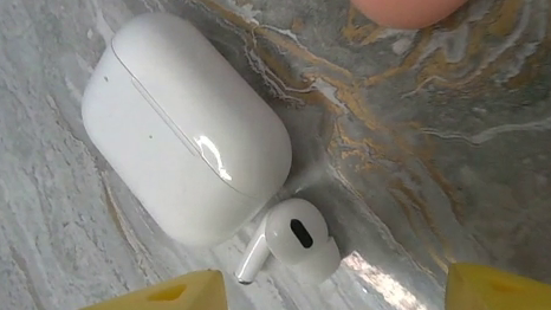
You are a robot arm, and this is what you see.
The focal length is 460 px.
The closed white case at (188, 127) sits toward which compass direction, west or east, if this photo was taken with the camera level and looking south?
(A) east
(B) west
(A)
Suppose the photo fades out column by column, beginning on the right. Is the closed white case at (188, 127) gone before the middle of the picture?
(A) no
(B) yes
(A)
